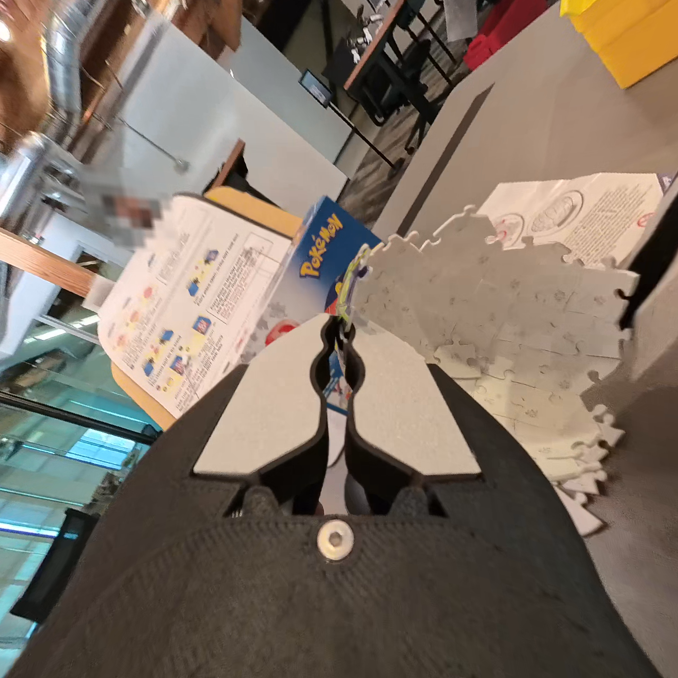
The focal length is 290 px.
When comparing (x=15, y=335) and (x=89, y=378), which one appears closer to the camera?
(x=15, y=335)

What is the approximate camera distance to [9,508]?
4138 millimetres

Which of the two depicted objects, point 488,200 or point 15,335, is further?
point 15,335

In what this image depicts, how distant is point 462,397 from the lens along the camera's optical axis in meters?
0.082

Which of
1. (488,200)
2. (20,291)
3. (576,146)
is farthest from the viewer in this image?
(20,291)

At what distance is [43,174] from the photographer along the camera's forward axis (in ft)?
7.817

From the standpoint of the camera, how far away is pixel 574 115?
332 millimetres

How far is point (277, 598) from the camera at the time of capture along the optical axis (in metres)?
0.043

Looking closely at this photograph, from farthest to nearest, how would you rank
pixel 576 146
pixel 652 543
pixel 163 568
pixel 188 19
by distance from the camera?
pixel 188 19
pixel 576 146
pixel 652 543
pixel 163 568

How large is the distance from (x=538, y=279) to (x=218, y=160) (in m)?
4.903

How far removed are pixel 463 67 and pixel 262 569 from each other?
391.8 centimetres

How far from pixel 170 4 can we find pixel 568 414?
541.4 cm

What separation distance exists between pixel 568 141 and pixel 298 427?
43.1 cm

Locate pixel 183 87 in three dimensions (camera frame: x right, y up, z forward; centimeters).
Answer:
(-201.0, 323.1, 372.2)

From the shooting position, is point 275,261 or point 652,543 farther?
point 275,261

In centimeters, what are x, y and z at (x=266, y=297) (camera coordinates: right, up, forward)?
(-7.1, 4.1, 28.5)

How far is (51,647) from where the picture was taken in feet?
0.134

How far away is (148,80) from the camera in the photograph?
141.20 inches

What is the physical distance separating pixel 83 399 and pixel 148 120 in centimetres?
419.2

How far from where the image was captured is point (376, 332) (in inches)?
4.33

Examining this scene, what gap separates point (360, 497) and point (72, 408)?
6.029 m

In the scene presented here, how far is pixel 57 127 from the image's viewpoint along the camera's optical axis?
2.588 meters

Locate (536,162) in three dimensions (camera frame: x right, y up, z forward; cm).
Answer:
(23.5, 21.1, 34.8)
